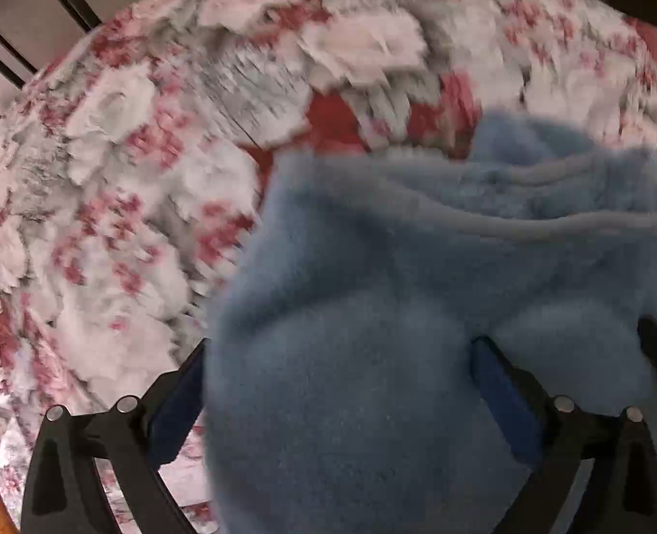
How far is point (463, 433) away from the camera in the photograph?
0.095 m

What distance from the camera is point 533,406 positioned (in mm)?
64

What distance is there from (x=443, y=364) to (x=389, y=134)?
0.363 ft

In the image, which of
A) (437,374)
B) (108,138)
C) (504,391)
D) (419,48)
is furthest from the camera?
(108,138)

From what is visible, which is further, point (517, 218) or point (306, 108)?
point (306, 108)

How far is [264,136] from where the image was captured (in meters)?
0.142

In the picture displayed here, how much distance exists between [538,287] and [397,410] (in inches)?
2.93

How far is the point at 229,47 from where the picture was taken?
0.476 feet

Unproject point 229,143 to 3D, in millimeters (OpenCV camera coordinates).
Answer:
(-54, -66, 144)

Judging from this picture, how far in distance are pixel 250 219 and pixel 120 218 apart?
0.092 metres

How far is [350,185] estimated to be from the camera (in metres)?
0.096

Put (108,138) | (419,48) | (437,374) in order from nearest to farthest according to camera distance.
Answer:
1. (437,374)
2. (419,48)
3. (108,138)

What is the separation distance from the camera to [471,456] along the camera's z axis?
9.1 centimetres

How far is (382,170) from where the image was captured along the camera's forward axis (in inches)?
4.00

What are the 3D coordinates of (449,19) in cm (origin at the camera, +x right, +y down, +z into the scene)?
(7.0, -14.7, 12.0)

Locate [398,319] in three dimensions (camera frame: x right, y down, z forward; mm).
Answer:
(25, 19, 104)

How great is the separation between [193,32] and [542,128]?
9.03 inches

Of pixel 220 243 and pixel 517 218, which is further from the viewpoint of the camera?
pixel 220 243

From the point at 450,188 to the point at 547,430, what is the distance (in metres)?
0.089

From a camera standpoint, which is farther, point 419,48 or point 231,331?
point 419,48

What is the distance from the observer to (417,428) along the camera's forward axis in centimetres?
9.5

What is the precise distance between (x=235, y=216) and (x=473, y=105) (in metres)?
0.138

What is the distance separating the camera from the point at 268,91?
0.464 feet
